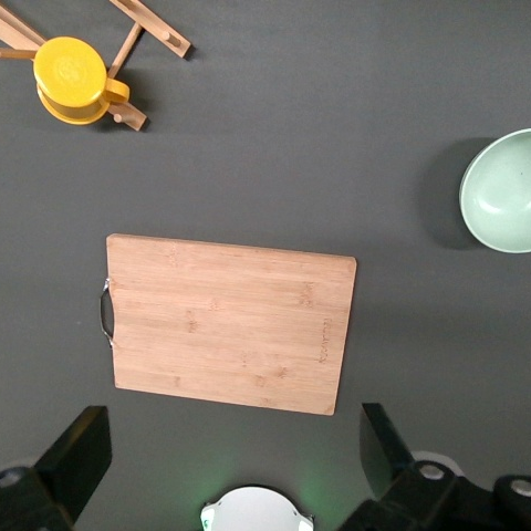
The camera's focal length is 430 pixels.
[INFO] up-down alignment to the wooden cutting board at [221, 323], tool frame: Down 0.049 meters
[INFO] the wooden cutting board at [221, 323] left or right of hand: Left
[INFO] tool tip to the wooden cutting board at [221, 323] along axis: 0.428 meters
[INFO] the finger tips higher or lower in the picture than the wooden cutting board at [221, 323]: Lower
